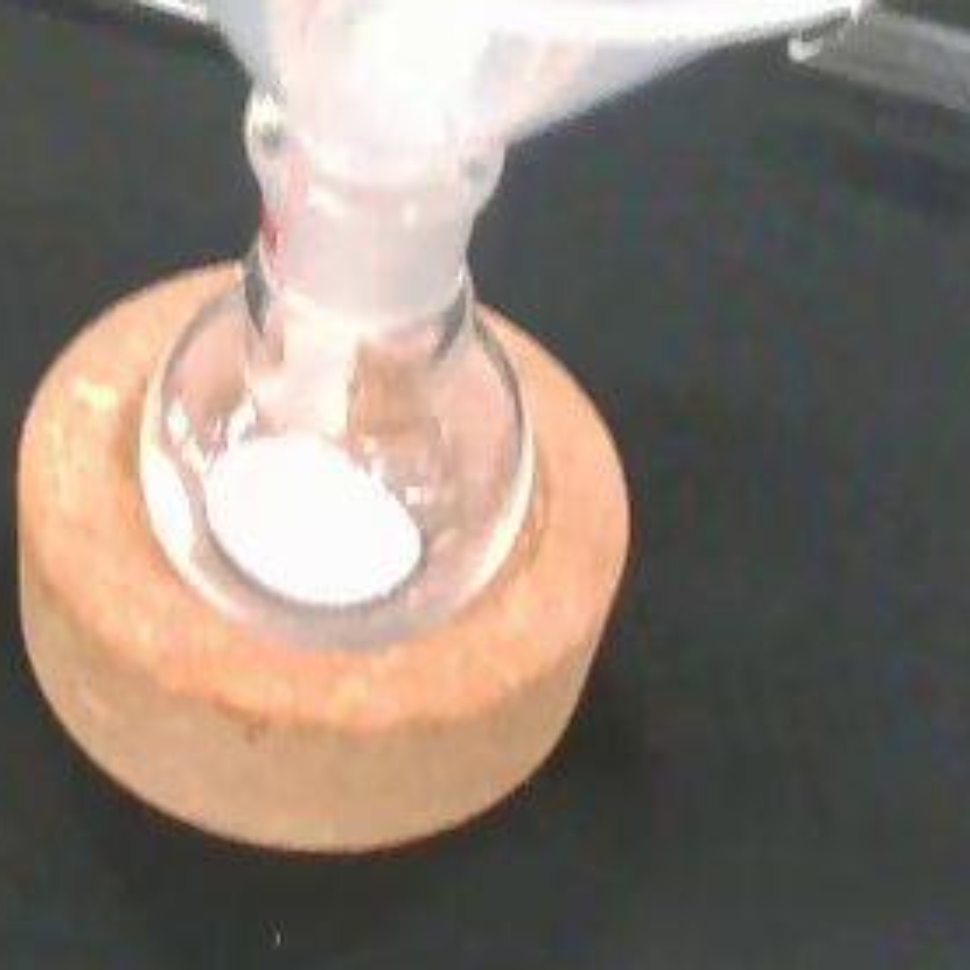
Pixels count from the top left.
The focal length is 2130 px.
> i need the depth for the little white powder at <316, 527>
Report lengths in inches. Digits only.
10.3
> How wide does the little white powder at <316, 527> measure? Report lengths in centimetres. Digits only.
2.5
